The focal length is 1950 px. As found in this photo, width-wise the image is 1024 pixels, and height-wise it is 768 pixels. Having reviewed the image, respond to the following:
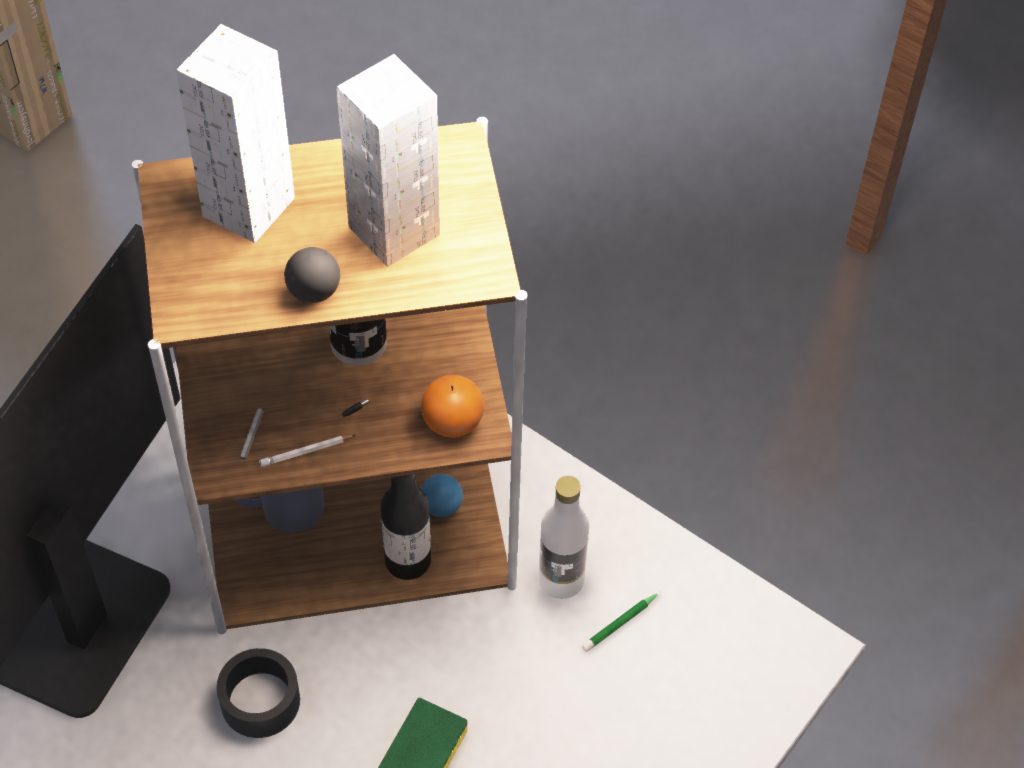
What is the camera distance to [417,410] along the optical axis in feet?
7.52

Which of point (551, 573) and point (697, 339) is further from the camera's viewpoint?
point (697, 339)

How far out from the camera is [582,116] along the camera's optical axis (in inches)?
160.14

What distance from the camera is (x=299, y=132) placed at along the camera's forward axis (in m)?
4.03

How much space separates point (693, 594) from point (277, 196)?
2.720ft

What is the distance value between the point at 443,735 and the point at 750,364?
1.52 meters

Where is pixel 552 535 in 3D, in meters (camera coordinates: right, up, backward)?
(0.050, -0.186, -2.397)

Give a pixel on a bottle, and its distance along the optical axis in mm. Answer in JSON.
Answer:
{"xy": [406, 528], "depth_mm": 2406}

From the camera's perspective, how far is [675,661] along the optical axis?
246.7 centimetres

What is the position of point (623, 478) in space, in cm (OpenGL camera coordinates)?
(20.4, -17.3, -357.4)

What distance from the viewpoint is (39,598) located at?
91.93 inches

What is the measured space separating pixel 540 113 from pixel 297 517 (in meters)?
1.75

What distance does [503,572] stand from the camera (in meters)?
2.52

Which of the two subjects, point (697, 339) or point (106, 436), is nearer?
point (106, 436)

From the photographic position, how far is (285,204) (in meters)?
2.06

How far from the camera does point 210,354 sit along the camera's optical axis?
233.1 centimetres

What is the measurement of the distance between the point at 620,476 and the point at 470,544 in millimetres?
1062

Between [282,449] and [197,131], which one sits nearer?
[197,131]
